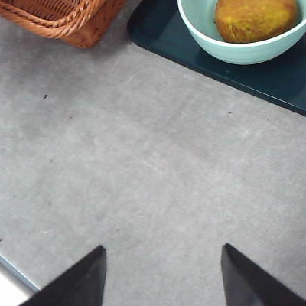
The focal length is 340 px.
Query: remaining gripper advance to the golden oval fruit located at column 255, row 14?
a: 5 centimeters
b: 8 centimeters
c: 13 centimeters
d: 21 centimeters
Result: d
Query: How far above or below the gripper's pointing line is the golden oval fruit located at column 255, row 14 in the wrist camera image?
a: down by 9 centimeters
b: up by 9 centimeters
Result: b
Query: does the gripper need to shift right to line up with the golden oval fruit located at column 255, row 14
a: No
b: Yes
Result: b
